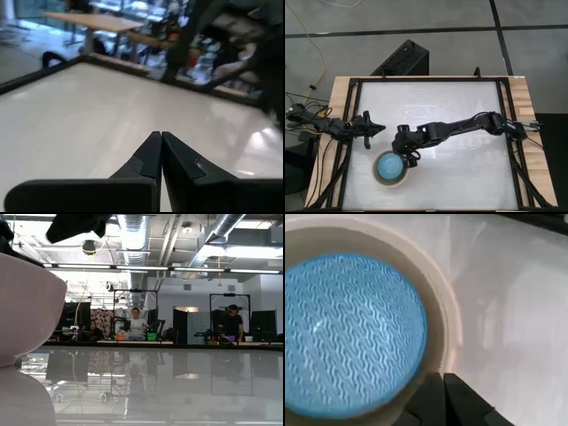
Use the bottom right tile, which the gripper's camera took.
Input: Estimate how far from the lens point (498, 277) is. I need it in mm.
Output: roughly 337 mm
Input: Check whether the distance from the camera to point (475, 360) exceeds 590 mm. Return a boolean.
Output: false
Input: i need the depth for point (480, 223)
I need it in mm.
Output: roughly 365 mm
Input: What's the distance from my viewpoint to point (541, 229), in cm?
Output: roughly 38.1 cm
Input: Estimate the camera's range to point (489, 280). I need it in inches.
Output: roughly 13.1 in
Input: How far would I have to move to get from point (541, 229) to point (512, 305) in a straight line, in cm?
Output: roughly 12.0 cm
